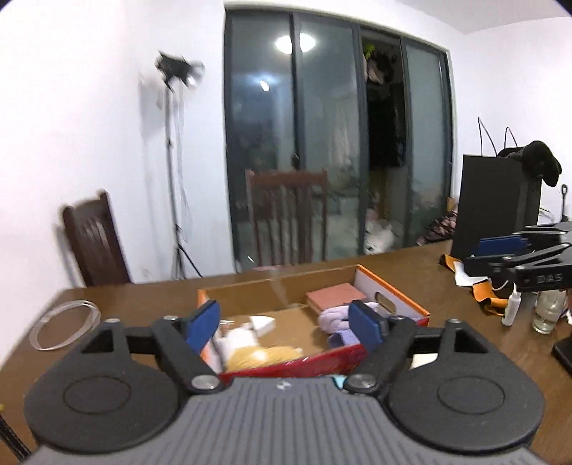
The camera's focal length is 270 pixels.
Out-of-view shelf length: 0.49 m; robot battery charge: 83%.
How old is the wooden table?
Can't tell from the photo.
So how far away from us is the small white bottle seen at [509, 308] in this picture in cm? Reply in plain English.
The small white bottle seen at [509, 308] appears at a camera distance of 37 cm.
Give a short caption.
A black gripper reaches toward an open box on a wooden tabletop.
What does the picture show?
A robot's gripper faces an open box of assorted items on a wooden table, with chairs, a light stand and a glass-fronted cabinet behind it.
Camera distance of pixel [369, 225] in cm? Reply in plain English.
The range from the camera to pixel [369, 225] is 268 cm.
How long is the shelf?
0.49 m
Estimate depth: the point seen at [497, 200]. Measure in cm. Reply in plain English.
The distance between the lens and the point seen at [497, 200] is 52 cm.
How much deeper does pixel [176, 108] sit in the image than the open orange-and-red cardboard box seen at [390, 288] in cm? Reply in plain English.
Along the depth axis, pixel [176, 108] lies beyond the open orange-and-red cardboard box seen at [390, 288] by 115 cm.
